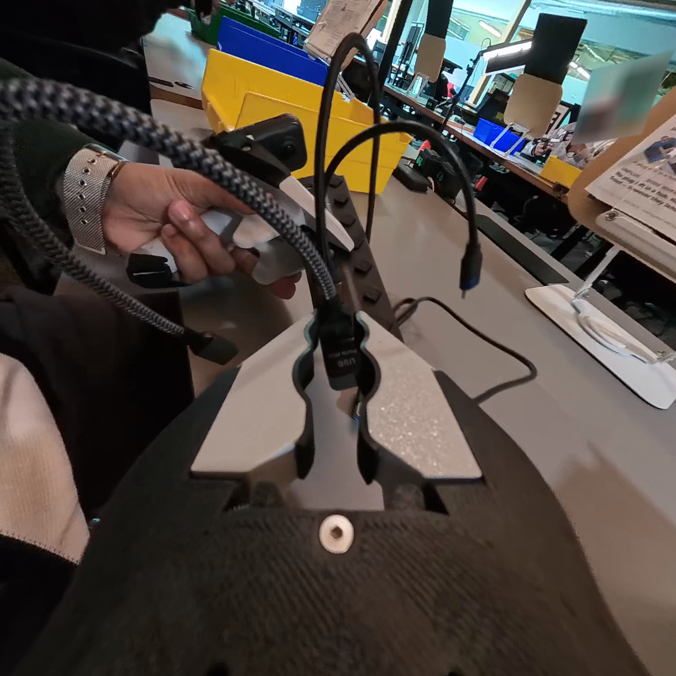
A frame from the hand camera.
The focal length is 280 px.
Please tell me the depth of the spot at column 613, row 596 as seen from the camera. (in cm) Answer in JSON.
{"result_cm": 18.5}

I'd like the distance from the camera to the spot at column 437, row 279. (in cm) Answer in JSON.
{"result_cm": 40.1}

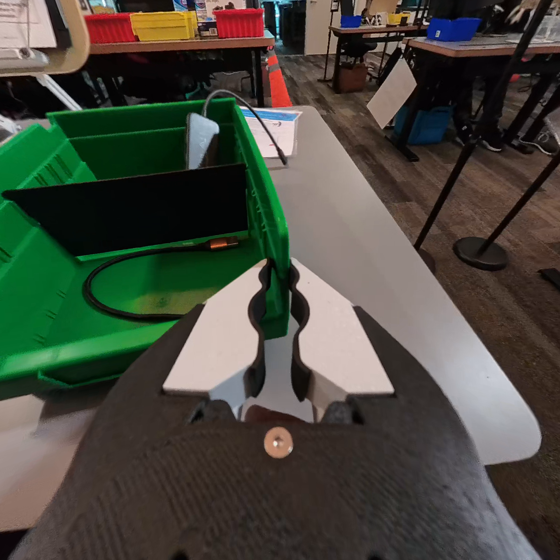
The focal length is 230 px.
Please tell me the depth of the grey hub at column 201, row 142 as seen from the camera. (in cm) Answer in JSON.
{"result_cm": 27.1}

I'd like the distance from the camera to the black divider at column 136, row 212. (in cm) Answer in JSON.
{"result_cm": 22.4}

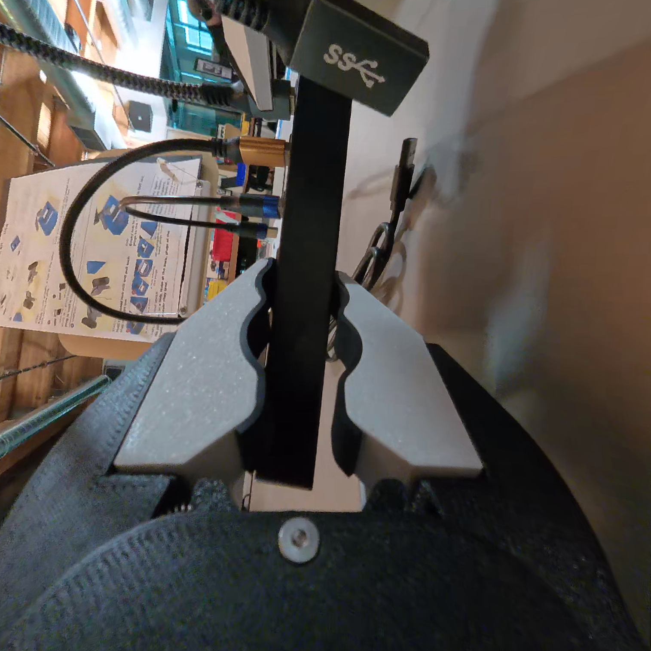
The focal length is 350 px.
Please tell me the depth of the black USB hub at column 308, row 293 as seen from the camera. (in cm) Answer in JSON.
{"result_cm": 12.4}

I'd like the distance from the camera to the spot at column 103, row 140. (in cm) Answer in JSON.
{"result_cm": 438.5}

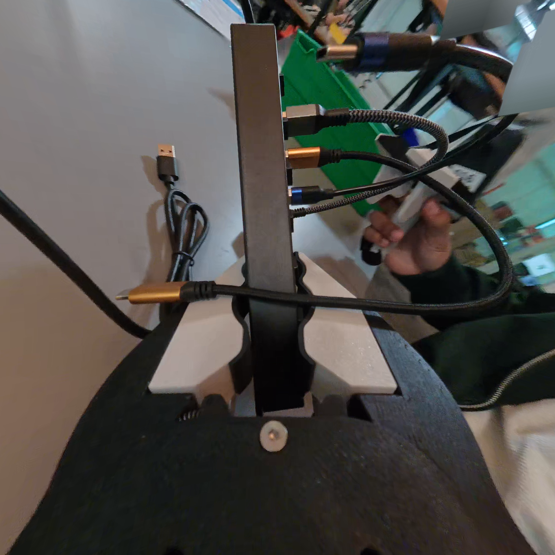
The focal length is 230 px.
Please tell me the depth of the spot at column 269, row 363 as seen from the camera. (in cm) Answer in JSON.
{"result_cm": 9.5}

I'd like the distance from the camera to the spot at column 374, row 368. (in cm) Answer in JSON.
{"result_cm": 6.9}

